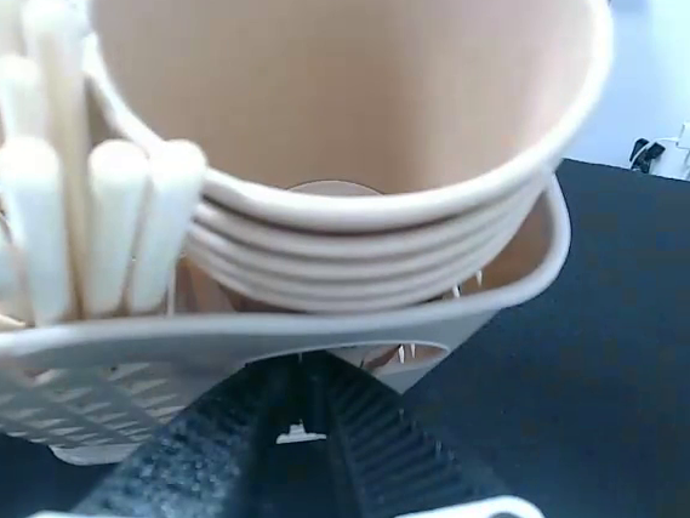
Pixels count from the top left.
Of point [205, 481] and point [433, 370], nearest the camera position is point [205, 481].
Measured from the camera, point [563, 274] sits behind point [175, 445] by 21 cm.
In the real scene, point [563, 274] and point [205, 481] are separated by 26 cm, point to point.
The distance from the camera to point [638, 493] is 21 cm.
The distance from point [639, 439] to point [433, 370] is 9 cm.
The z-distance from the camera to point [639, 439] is 23 cm.
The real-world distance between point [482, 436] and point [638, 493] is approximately 6 cm.
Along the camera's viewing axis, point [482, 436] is 23 cm out.
